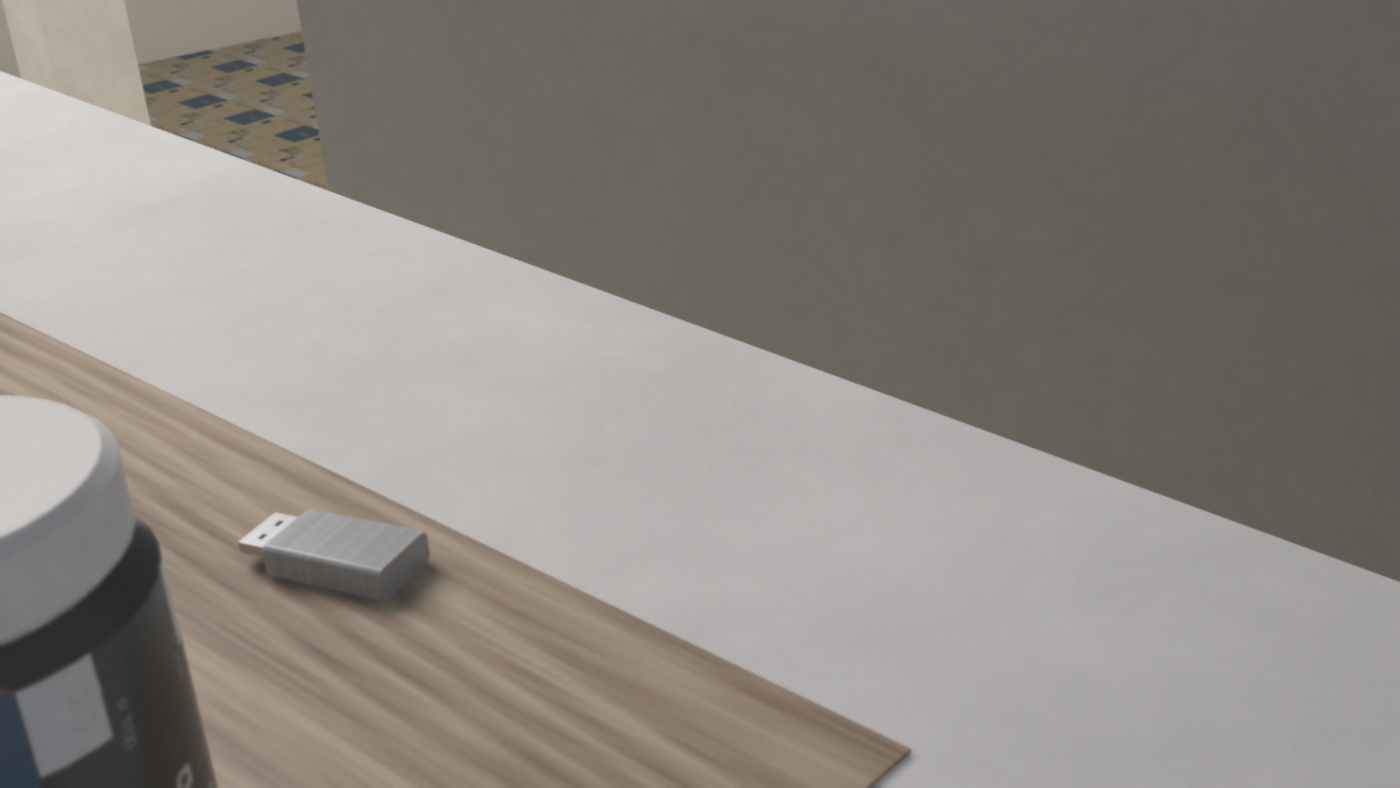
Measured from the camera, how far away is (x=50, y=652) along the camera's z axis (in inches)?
8.96

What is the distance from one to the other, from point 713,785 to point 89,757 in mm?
121

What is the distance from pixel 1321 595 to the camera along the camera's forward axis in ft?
1.18

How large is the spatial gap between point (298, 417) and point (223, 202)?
191 millimetres

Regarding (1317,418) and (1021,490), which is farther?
(1317,418)

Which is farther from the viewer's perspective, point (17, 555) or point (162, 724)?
point (162, 724)

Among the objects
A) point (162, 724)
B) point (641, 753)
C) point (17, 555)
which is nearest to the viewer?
point (17, 555)

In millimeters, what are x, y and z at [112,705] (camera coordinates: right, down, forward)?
(-82, 43, 236)

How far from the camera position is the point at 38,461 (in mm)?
239

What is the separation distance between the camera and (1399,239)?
58.3 cm

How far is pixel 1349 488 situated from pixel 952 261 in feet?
0.63

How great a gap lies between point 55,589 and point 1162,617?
0.740ft

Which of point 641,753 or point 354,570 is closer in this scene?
point 641,753

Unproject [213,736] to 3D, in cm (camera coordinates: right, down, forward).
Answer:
(-9.7, 6.8, 33.8)

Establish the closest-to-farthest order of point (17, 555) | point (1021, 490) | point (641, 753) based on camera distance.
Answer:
point (17, 555), point (641, 753), point (1021, 490)

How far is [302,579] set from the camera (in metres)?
0.38

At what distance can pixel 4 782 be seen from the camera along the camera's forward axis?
227mm

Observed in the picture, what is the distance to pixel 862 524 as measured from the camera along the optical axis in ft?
1.30

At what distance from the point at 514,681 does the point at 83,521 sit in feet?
0.44

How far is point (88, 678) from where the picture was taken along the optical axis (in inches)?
9.10

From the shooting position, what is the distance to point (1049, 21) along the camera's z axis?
0.65 metres

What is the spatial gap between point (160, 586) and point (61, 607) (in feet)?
0.07

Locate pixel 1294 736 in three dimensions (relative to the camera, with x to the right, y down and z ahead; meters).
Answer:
(0.112, 0.065, 0.320)
